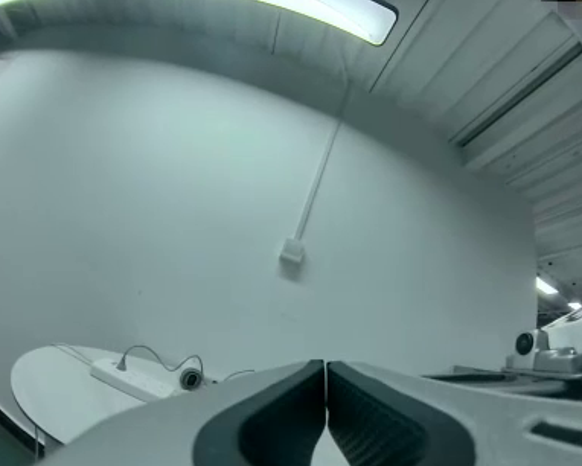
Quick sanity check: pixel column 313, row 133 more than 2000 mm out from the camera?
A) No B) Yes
A
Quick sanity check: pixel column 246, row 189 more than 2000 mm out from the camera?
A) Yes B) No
B
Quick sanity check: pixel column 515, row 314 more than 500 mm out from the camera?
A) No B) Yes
B
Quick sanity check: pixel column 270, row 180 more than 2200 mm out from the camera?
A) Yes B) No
B
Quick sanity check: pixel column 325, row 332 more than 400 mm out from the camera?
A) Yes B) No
A
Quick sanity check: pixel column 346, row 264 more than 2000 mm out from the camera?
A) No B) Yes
A
